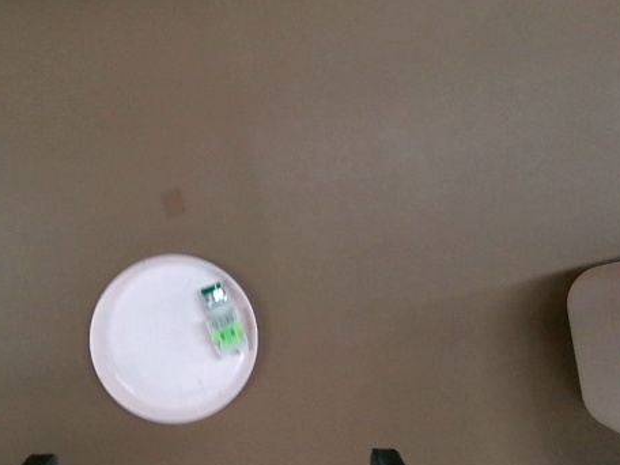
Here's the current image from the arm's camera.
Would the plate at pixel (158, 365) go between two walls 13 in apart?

Yes.

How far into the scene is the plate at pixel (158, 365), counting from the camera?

Somewhere near 0.598 m.

